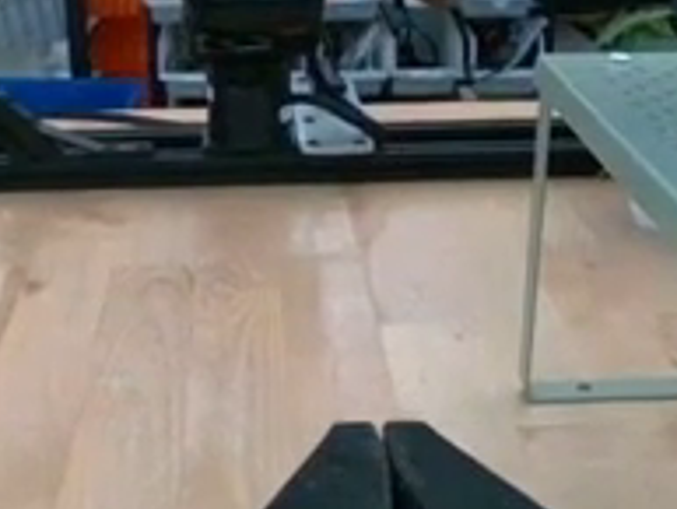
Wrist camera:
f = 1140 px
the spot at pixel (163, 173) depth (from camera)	75.4 cm
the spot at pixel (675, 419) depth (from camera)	49.4 cm
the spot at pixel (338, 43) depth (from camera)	247.1 cm
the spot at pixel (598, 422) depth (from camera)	49.0 cm
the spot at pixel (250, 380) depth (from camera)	52.1 cm
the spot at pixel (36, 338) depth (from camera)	55.5 cm
